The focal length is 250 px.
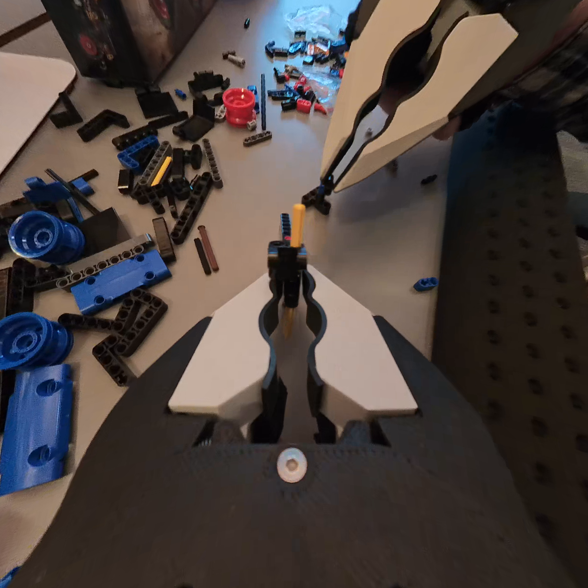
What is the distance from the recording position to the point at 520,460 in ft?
0.412

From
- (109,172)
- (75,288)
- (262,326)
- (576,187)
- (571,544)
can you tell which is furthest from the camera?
(576,187)

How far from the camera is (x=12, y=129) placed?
21.7 centimetres

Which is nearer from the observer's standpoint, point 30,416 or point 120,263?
point 30,416

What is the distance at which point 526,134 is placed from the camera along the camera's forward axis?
245 millimetres

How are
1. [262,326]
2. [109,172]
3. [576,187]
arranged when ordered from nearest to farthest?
[262,326], [109,172], [576,187]

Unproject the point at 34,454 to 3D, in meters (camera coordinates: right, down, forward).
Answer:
(-0.127, 0.079, 0.121)

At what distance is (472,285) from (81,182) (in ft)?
0.990

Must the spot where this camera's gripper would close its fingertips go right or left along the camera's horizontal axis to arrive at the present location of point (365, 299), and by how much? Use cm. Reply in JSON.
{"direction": "right", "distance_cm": 5.2}

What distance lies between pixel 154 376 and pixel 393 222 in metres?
0.207

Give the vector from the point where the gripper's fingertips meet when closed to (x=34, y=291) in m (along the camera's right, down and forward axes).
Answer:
(-0.170, 0.014, 0.010)

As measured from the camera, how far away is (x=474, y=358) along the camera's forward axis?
0.148 metres

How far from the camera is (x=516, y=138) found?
0.792 feet

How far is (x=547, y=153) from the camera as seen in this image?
23.5 centimetres

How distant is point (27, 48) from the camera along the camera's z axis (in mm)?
274

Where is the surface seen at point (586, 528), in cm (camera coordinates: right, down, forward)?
(13.7, 11.0, 11.6)

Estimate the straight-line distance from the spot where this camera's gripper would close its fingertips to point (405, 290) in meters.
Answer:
0.091

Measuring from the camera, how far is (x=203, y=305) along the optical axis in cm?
16.9

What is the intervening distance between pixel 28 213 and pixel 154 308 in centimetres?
9.8

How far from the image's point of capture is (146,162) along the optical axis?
21.1cm

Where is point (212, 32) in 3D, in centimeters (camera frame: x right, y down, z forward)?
(-10.6, -33.8, 32.0)

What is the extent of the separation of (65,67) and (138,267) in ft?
0.899

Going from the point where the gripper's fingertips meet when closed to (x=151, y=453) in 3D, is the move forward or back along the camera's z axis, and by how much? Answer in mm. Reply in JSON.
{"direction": "back", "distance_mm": 97}

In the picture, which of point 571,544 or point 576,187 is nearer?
point 571,544

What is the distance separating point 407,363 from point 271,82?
34.3 cm

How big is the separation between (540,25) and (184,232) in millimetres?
220

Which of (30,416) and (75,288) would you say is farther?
(75,288)
